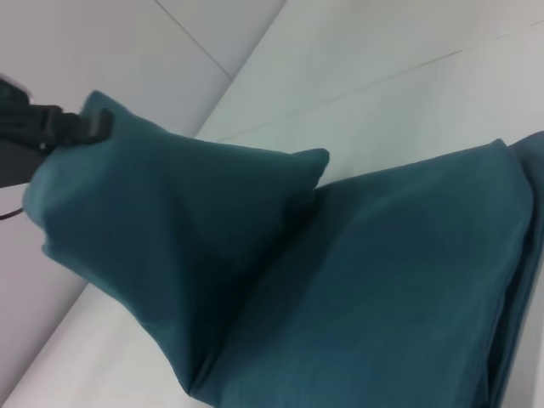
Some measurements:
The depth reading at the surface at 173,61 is 1006 millimeters.
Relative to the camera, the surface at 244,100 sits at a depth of 917 millimeters.
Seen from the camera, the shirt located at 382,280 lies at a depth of 352 millimeters.
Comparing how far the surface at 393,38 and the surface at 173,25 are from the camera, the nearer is the surface at 393,38.
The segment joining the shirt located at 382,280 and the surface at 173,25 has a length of 819 millimeters.
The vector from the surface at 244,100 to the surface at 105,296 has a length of 404 millimeters.
